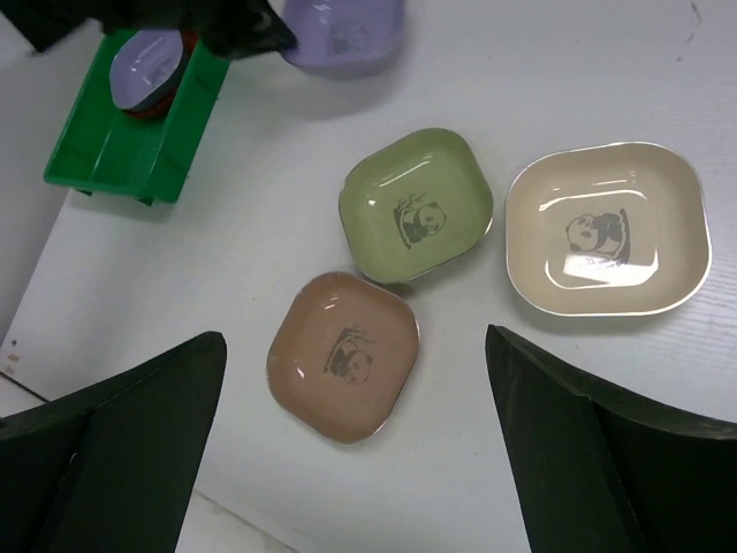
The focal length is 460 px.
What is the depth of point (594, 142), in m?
0.41
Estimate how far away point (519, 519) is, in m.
0.35
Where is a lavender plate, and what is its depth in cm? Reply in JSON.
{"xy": [349, 39], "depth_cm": 50.4}
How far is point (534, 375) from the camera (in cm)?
10.5
